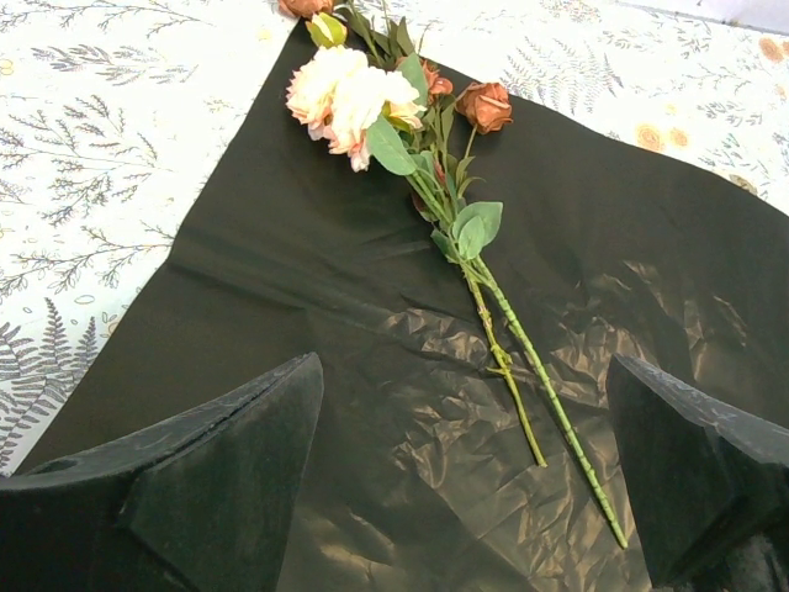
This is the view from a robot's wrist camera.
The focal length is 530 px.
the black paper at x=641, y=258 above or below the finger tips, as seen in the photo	above
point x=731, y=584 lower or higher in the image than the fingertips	lower
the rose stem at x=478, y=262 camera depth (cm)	40
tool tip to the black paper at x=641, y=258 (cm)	38
